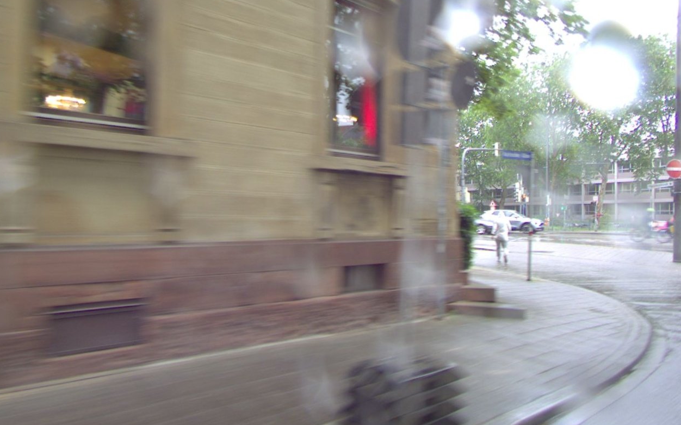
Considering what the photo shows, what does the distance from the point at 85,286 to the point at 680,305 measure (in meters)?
9.68

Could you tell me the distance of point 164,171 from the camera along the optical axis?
4.60m

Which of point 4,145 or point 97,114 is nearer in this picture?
point 4,145

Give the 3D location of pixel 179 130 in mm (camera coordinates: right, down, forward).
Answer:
(-1438, -705, 4712)

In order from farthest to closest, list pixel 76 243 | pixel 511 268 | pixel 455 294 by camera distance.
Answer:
1. pixel 511 268
2. pixel 455 294
3. pixel 76 243

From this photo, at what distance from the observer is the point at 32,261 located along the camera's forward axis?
384 cm

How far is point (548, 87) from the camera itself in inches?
2367

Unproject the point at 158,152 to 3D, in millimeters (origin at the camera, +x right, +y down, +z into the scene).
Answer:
(-1567, -499, 4544)

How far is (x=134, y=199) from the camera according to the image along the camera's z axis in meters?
4.47

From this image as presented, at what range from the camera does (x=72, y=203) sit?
4.12 m

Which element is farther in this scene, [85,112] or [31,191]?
[85,112]

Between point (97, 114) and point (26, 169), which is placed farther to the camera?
point (97, 114)

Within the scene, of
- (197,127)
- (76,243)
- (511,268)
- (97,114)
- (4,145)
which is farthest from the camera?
(511,268)

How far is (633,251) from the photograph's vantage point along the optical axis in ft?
71.2

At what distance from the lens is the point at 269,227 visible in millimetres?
5420

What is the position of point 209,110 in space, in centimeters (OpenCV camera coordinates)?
(-123, -92, 494)

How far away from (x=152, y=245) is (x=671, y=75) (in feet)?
194

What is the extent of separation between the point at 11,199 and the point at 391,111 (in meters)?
4.37

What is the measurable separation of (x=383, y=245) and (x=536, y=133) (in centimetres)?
6616

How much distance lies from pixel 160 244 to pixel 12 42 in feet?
6.09

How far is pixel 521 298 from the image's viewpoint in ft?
30.8

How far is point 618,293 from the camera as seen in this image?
11331mm

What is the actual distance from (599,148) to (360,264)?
5397 cm
